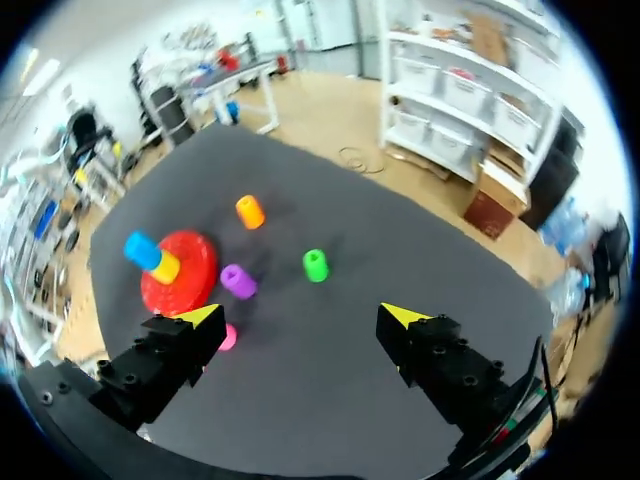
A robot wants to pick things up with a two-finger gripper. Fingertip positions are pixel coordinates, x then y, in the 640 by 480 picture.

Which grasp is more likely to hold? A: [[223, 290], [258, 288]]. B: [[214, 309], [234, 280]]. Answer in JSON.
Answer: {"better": "A", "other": "finger_hits_object"}

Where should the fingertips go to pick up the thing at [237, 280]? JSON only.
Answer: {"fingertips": [[230, 298], [252, 269]]}

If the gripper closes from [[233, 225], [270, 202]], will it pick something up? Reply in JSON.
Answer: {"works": true}

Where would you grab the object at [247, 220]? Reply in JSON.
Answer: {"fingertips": [[238, 222], [265, 206]]}

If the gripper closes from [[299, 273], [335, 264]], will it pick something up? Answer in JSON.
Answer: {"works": true}

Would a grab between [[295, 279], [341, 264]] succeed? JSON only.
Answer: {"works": true}

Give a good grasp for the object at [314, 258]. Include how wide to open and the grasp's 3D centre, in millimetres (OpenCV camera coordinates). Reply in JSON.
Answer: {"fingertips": [[300, 272], [334, 264]], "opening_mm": 48, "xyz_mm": [12, 48, 286]}

